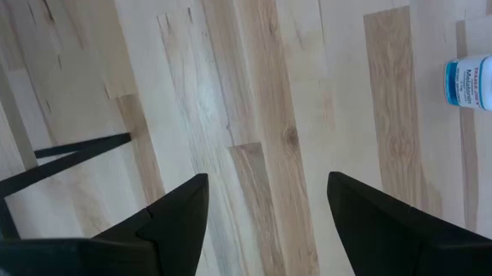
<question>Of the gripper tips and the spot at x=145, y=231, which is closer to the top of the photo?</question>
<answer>the gripper tips</answer>
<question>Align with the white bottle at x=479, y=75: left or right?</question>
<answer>right</answer>
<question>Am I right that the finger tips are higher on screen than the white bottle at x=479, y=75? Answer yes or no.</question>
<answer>no</answer>
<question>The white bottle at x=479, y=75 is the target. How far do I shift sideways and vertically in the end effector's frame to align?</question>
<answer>right by 201mm; up by 25mm</answer>
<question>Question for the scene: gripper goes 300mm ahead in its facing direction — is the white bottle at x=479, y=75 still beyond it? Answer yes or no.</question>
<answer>no</answer>
